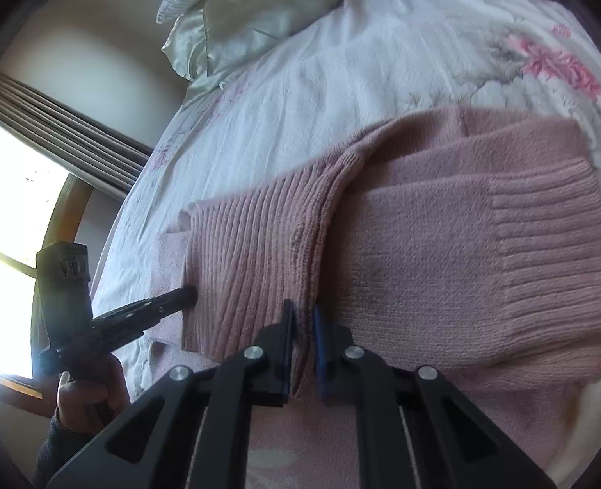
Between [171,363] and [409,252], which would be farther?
[171,363]

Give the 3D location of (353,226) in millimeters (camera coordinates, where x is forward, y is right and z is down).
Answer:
(140, 31, -11)

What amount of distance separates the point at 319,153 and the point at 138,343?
0.419 meters

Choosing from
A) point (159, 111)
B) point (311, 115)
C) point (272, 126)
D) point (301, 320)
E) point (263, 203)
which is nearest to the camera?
point (301, 320)

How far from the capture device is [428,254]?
112 mm

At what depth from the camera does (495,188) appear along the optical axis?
0.095 metres

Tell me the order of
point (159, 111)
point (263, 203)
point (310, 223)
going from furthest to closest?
point (159, 111), point (263, 203), point (310, 223)

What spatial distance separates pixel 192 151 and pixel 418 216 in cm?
44.3

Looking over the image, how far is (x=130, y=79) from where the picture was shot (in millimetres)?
1076

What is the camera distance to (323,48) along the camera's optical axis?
28.5 cm

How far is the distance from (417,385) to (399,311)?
5.5 cm

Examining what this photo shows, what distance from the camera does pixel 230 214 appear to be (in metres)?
0.196

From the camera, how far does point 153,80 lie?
1236 mm

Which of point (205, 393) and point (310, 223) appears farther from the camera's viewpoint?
point (310, 223)

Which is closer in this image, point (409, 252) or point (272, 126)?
point (409, 252)

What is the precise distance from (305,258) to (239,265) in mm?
62

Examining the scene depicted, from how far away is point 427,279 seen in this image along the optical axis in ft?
0.358

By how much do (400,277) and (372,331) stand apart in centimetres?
3.2

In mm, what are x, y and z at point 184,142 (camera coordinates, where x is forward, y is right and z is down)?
(457, -259, -228)

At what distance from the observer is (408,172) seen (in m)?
0.131

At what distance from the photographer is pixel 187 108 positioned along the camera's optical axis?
0.686 meters

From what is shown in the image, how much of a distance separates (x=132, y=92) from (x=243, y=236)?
1.811 m

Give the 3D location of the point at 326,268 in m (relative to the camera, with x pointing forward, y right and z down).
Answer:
(0.142, 0.016, 0.014)
